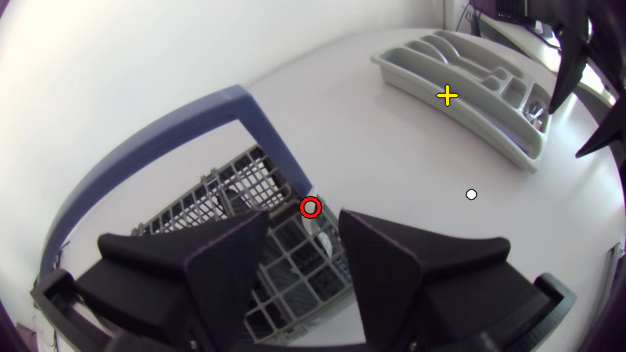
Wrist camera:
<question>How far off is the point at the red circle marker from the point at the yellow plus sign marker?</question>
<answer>They're about 290 mm apart.</answer>
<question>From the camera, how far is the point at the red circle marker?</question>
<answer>Approximately 124 mm.</answer>
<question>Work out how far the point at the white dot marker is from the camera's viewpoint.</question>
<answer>Roughly 221 mm.</answer>
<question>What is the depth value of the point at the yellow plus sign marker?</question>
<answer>About 275 mm.</answer>
